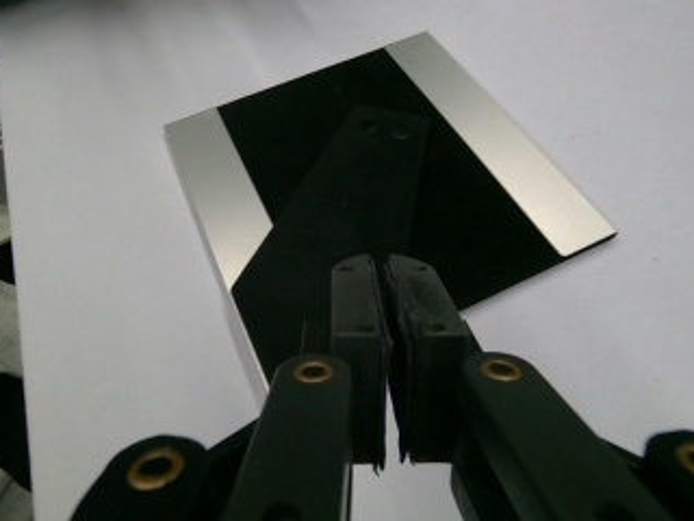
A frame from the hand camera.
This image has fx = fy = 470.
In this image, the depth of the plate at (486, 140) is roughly 23.3 cm.
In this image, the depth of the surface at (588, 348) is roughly 18.0 cm.
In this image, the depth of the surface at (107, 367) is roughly 18.3 cm.
